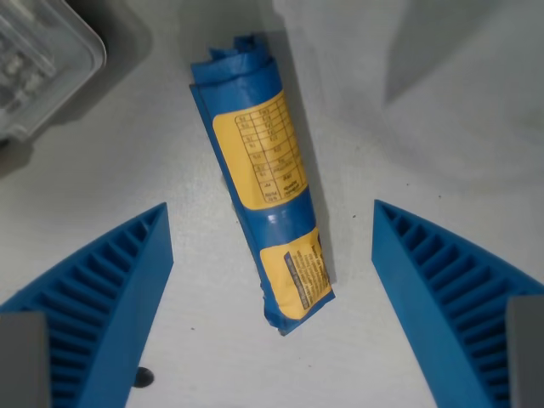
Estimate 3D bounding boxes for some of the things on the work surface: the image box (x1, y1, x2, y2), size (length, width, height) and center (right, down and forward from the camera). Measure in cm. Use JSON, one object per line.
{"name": "blue rolled plastic packet", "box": [190, 36, 334, 334], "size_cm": [14.6, 3.8, 2.8], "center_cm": [-0.1, -0.5, 25.4]}

